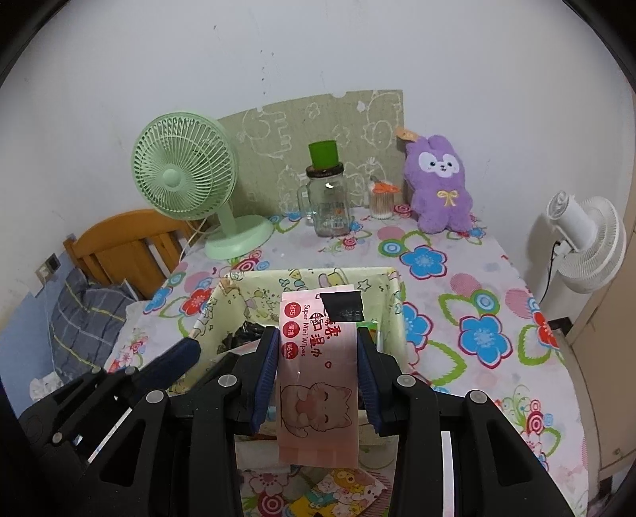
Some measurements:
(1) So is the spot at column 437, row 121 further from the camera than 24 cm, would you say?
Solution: Yes.
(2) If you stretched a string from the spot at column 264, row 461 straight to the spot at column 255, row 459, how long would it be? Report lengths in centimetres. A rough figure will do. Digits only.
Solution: 1
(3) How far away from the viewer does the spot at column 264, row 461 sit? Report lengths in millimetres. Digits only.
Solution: 179
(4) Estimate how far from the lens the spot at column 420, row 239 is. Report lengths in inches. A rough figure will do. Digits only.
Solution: 17
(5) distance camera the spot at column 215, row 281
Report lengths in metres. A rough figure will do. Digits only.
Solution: 0.44
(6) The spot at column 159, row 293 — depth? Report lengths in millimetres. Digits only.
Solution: 444
